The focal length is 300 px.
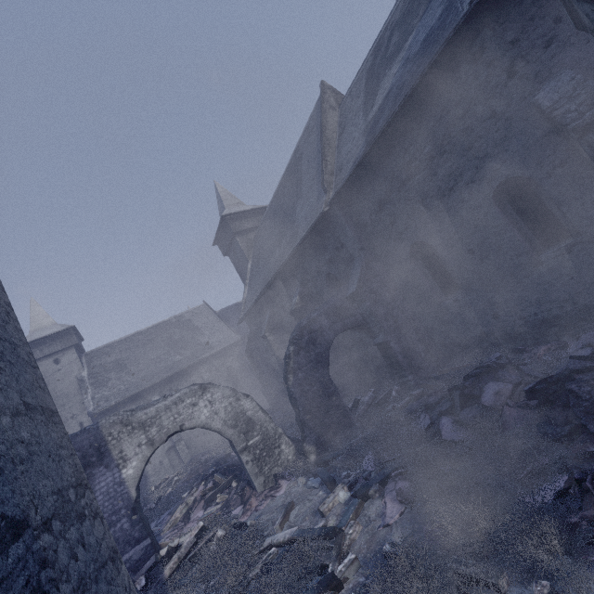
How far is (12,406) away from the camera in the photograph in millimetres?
2650

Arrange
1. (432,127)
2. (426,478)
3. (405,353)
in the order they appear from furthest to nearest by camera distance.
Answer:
(405,353), (432,127), (426,478)

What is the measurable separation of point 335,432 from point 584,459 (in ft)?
21.6

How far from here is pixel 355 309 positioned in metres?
11.2

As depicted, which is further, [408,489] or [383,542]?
[408,489]

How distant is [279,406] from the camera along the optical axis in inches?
829

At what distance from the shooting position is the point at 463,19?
6.01 m

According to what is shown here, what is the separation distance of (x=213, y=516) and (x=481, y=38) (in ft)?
45.8

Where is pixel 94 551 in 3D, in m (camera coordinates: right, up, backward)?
(-2.00, -2.51, -2.92)

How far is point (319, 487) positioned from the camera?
7.47 metres

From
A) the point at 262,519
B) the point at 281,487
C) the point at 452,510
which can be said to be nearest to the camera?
the point at 452,510

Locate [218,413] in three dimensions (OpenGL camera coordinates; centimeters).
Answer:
(-248, -368, -938)

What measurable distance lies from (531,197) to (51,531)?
964 cm

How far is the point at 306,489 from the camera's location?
7762mm

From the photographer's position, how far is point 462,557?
3.49 m

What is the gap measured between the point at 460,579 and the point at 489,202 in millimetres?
7527

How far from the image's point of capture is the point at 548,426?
4.30 meters

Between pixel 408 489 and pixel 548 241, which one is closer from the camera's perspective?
pixel 408 489

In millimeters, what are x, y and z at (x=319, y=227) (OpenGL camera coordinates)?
(928, 2823, -12125)

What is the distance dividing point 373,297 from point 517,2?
7.55m

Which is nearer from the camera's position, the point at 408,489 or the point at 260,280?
the point at 408,489

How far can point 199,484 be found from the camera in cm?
1223

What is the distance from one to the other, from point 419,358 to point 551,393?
5318 millimetres
